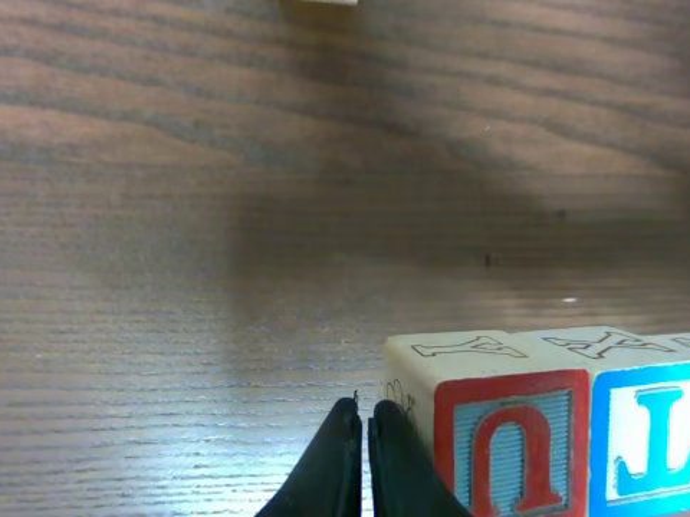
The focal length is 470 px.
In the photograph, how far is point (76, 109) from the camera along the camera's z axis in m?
0.167

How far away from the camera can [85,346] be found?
0.528 ft

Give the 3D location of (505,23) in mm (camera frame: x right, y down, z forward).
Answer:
(66, -97, 189)

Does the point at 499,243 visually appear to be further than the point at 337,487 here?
Yes

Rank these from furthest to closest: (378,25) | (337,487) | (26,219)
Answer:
(378,25)
(26,219)
(337,487)

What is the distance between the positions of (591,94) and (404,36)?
0.272ft

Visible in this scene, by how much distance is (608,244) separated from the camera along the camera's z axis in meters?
0.186

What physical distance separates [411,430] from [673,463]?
5.1 centimetres

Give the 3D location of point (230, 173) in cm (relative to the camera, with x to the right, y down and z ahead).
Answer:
(-4.1, -3.1, 17.1)

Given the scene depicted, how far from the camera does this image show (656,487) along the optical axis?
0.272 feet

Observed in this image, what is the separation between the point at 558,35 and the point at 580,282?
0.104 meters

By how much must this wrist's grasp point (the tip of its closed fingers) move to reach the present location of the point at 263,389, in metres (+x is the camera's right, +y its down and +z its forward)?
(-0.032, 0.013, 0.071)

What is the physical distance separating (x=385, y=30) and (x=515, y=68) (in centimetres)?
5.5

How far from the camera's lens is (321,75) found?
0.584ft

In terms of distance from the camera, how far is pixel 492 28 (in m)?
0.188

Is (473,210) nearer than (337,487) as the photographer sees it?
No

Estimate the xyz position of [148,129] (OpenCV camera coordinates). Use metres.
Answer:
(-0.070, -0.046, 0.169)

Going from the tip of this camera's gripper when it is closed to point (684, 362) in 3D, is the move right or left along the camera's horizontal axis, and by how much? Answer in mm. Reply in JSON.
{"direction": "right", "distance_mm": 59}

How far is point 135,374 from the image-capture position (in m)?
0.162

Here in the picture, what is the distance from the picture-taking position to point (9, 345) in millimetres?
158

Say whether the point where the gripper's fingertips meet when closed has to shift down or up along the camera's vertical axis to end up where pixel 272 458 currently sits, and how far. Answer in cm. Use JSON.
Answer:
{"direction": "down", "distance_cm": 3.6}

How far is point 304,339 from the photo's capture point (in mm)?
169

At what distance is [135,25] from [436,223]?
132 mm

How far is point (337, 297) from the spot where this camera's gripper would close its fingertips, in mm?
79

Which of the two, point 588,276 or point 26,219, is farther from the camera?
point 588,276

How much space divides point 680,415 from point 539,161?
12.5 centimetres

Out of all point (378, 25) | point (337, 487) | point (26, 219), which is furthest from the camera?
point (378, 25)
